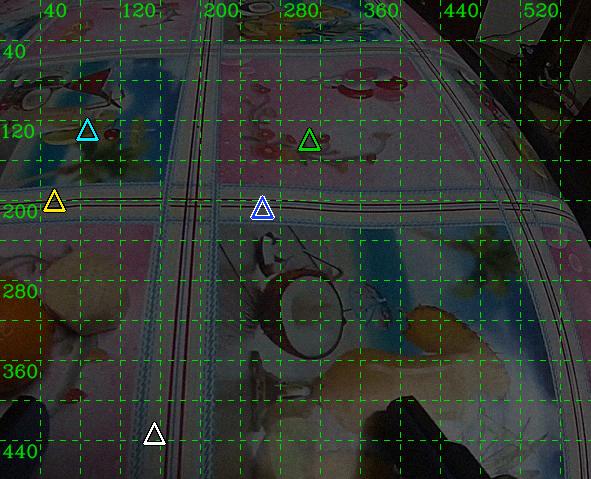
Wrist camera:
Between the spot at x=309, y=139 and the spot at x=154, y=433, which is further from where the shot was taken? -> the spot at x=309, y=139
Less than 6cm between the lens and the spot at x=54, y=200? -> no
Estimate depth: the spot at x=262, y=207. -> 15.3cm
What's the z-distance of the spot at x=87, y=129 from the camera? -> 17.0cm
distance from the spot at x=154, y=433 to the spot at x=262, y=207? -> 9.1cm
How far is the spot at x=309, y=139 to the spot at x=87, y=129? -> 10.8cm
